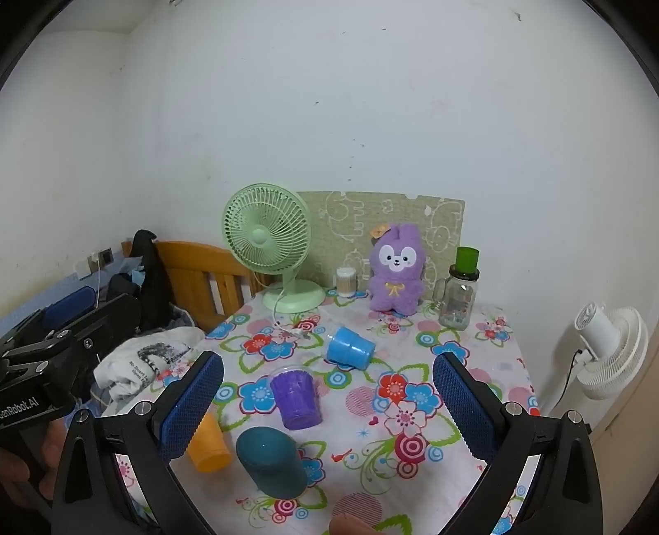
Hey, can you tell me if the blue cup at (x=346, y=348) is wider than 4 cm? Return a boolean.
True
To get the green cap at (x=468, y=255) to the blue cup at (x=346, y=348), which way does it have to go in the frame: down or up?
Down.
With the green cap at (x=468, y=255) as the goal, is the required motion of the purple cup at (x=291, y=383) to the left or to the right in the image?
Right.
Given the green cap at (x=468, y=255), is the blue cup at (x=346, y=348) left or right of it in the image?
Left.
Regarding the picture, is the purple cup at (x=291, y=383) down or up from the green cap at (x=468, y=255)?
Down.
